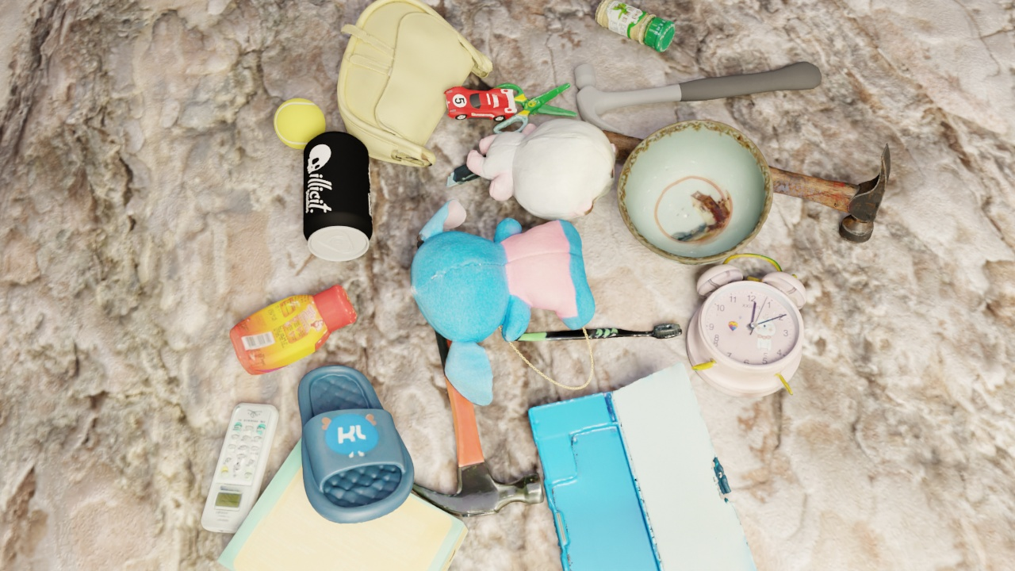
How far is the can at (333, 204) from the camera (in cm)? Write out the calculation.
Edges: (338, 131), (337, 261)
Real span: about 15.7 cm
Span in the image = sqrt((338 - 337)^2 + (261 - 131)^2) = 130 px
Focal length: about 730 px
Depth = focal length * real span / span in the image = 730 * 15.7 / 130 = 88.2 cm
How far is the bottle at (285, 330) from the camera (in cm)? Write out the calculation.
Edges: (237, 356), (349, 299)
Real span: about 14.1 cm
Span in the image = sqrt((349 - 237)^2 + (356 - 299)^2) = 126 px
Depth = focal length * real span / span in the image = 730 * 14.1 / 126 = 81.7 cm
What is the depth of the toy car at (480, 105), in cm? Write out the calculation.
Edges: (446, 102), (516, 104)
Real span: about 8.8 cm
Span in the image = sqrt((516 - 446)^2 + (104 - 102)^2) = 70 px
Depth = focal length * real span / span in the image = 730 * 8.8 / 70 = 91.8 cm
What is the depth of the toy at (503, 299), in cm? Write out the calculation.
Edges: (463, 207), (464, 398)
Real span: about 19.9 cm
Span in the image = sqrt((464 - 463)^2 + (398 - 207)^2) = 191 px
Depth = focal length * real span / span in the image = 730 * 19.9 / 191 = 76.1 cm
